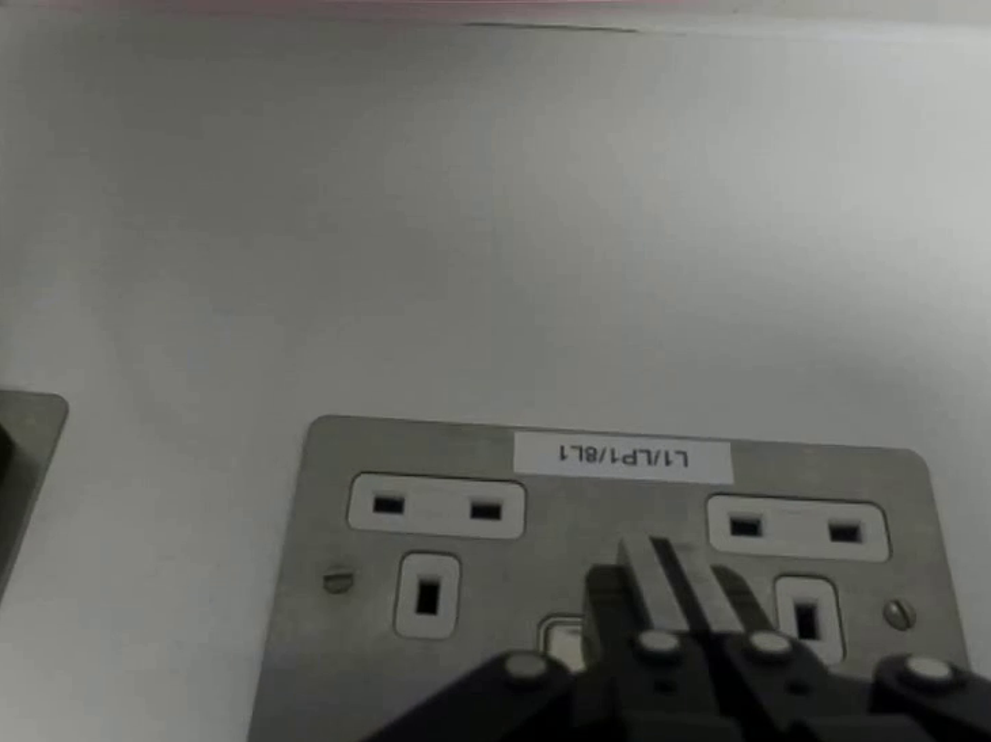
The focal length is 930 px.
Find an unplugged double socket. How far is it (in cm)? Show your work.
Location: (558, 558)
Endpoints: (273, 604), (933, 491)
Size in pixels = sqrt((933 - 273)^2 + (604 - 491)^2) = 670 px
Physical size: about 15.2 cm
Distance from the camera = focal length * physical size / size in pixels = 930 * 15.2 / 670 = 21.1 cm
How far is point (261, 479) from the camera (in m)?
0.217
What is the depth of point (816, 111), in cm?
28.3
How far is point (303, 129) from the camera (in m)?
0.277
